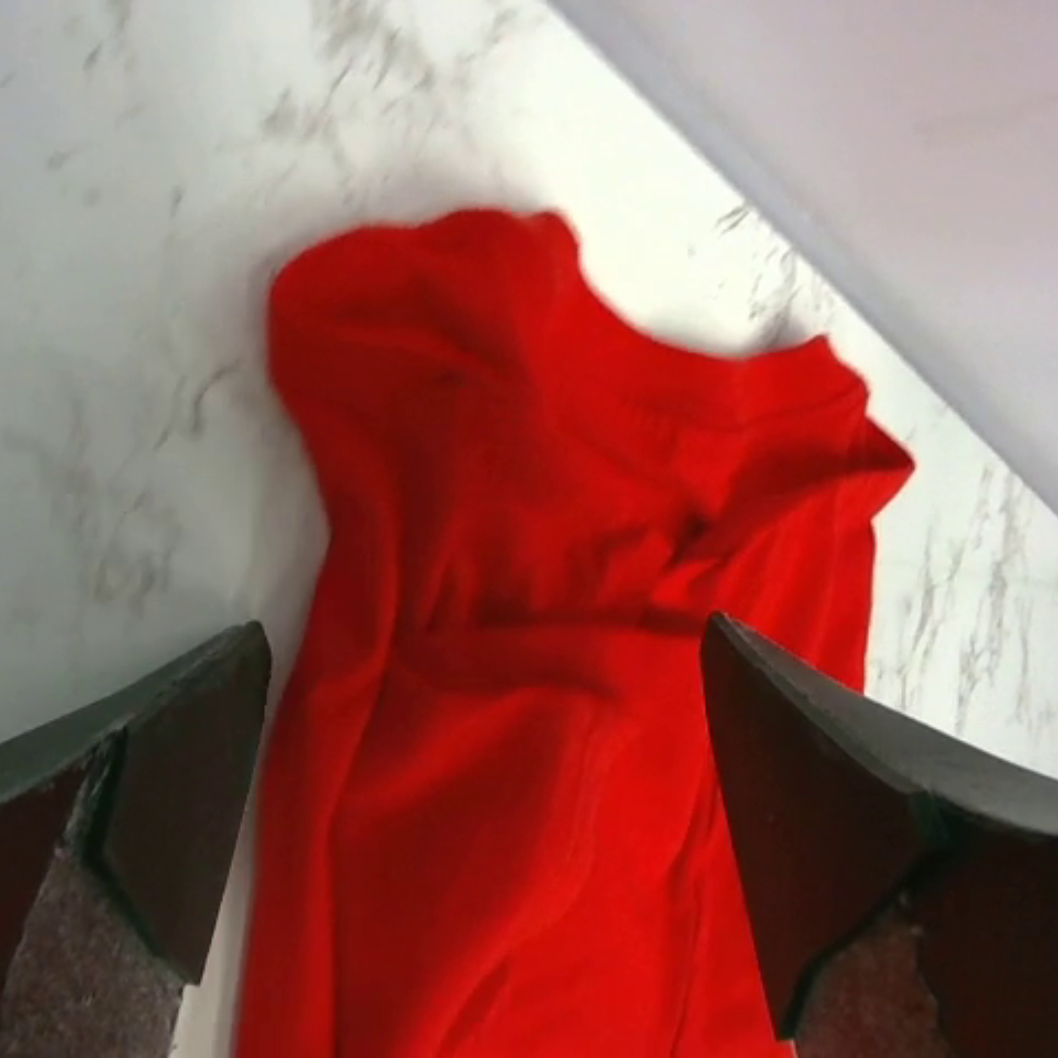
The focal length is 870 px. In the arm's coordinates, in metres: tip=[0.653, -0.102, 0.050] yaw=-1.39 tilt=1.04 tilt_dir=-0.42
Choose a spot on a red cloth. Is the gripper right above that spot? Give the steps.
Red cloth: pixel (499, 869)
Where the gripper would land: (405, 624)
Error right in the image: about 0.007 m
Error up in the image: about -0.045 m
Image right, in the arm's axes = (cos(yaw), sin(yaw)) = (cos(-1.39), sin(-1.39)) = (0.180, -0.984)
Image up, in the arm's axes = (-sin(yaw), cos(yaw)) = (0.984, 0.180)
Move = error right * image right + error up * image up = 0.007 * (0.180, -0.984) + (-0.045) * (0.984, 0.180) = (-0.043, -0.015) m
New position = tip + move = (0.653, -0.102) + (-0.043, -0.015) = (0.610, -0.117) m
Distance to move = sqrt((-0.043)^2 + (-0.015)^2) = 0.046 m
Lined up (within 0.02 m)? 0.046 >= 0.02, so no
